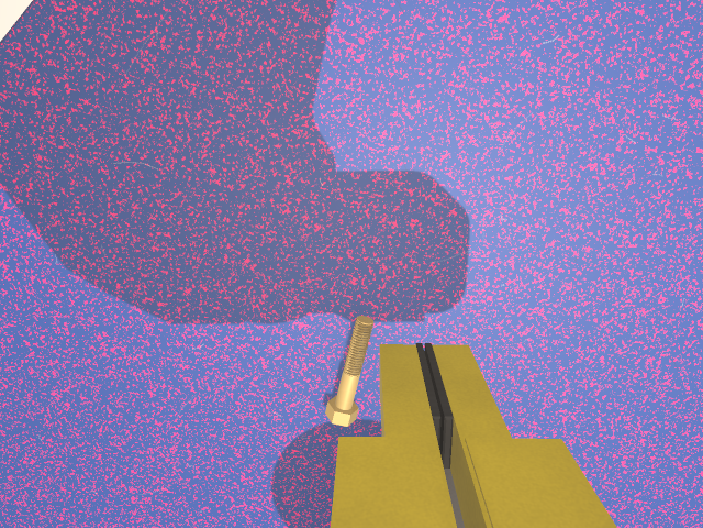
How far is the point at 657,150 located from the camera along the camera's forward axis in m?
0.174

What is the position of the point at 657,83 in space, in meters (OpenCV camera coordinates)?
(0.113, -0.066, 0.167)

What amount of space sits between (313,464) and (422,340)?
0.277 feet

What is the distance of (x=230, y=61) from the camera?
6.69 inches

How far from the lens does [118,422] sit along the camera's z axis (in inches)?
8.65

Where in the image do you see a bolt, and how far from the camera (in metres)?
(353,365), 0.195 metres

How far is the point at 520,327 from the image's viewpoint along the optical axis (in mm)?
198

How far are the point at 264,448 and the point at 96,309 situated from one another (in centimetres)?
10.1

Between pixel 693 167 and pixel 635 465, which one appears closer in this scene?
pixel 693 167

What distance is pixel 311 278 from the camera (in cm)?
19.4

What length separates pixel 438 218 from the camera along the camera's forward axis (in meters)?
0.185

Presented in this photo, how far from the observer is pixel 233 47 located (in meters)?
0.169

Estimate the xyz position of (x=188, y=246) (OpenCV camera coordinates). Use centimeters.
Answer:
(-6.9, -0.7, 19.2)

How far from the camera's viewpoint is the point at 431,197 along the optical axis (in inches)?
7.18

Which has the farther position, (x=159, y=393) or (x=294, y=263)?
(x=159, y=393)

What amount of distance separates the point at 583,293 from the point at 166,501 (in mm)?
226

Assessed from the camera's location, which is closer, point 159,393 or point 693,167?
point 693,167

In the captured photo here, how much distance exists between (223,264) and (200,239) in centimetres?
1.4
